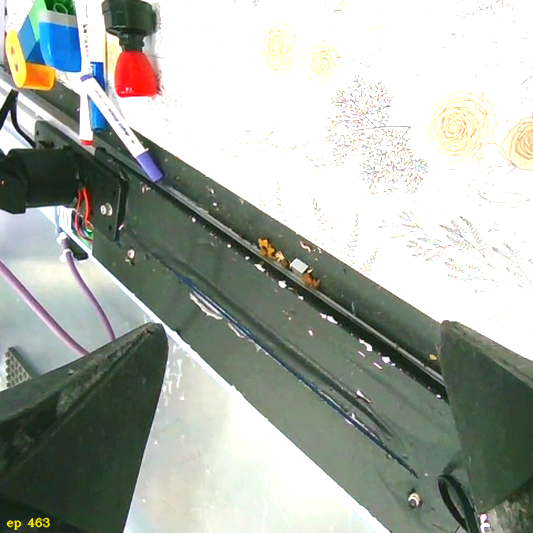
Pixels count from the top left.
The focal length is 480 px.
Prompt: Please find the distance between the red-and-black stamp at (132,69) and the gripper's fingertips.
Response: Around 35.2 cm

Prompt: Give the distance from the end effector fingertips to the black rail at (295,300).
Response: Around 21.6 cm

